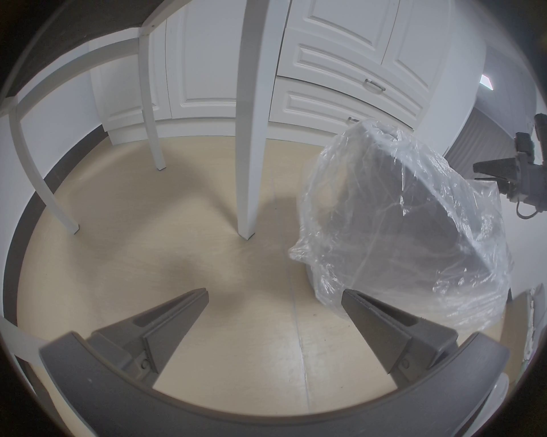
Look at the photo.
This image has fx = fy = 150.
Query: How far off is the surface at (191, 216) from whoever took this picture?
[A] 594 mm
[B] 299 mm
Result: B
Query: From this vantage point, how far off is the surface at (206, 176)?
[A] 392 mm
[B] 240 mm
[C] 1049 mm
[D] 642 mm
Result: A
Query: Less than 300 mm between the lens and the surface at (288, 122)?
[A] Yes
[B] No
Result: B
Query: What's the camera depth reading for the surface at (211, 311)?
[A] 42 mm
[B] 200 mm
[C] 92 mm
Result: B
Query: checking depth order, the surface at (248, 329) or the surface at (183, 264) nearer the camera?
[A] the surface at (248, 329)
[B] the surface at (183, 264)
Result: A
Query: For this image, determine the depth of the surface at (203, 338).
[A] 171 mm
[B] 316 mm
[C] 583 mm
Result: A
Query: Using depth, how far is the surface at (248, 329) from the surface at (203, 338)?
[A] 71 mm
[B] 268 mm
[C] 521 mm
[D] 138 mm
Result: A
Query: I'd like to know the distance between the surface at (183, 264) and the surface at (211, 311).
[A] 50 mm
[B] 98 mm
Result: B
